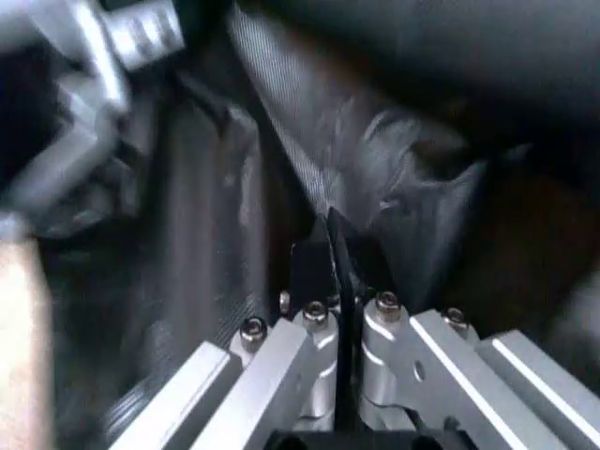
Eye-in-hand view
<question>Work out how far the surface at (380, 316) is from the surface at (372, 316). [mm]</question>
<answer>About 2mm, straight-line.</answer>
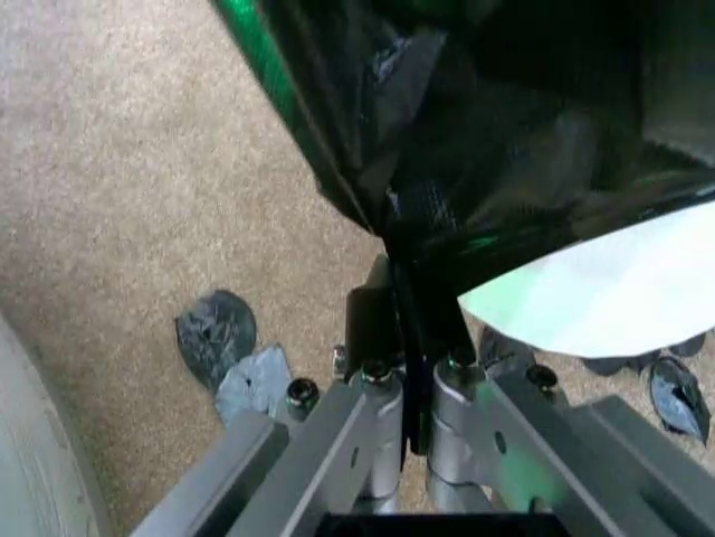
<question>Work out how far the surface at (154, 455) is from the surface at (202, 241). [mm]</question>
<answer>About 134mm, straight-line.</answer>
